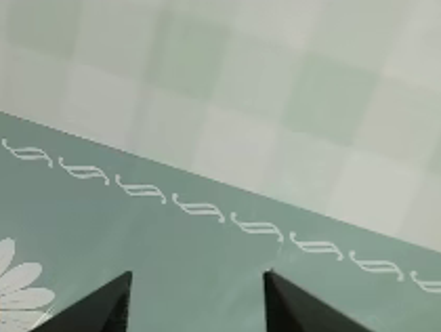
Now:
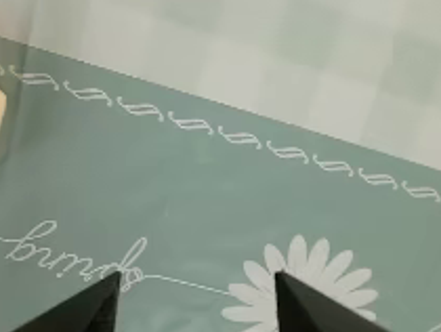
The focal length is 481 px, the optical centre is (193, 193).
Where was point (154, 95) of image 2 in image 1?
[271, 211]
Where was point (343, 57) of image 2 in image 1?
out of view
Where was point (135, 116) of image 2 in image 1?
[247, 233]
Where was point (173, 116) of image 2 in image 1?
[292, 236]
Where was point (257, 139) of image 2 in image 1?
[398, 269]
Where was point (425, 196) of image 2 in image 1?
out of view
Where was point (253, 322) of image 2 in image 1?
out of view
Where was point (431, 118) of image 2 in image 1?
out of view
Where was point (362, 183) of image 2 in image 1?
out of view
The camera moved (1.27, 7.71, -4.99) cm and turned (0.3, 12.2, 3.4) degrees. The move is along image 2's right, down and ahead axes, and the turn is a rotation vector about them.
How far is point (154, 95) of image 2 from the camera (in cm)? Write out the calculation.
In image 1: (271, 211)
Lens distortion: small
Without the rotation = (271, 211) rotated by (-0.3, -12.2, -3.4) degrees = (169, 212)
Disparity in y = 212 - 95 = 117 px
Pixels from centre = 212 - 193 = 19 px
Depth = (focal length * move down - pixels from centre * move ahead) / disparity = (481 * 7.71 - 19 * (-4.99)) / 117 = (3708.51 - (-94.81)) / 117 = 3803.32 / 117 = 32.5 cm
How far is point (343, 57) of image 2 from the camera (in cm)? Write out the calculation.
In image 1: out of view, so can't triangulate
Estimated depth ≈ 32.7 cm
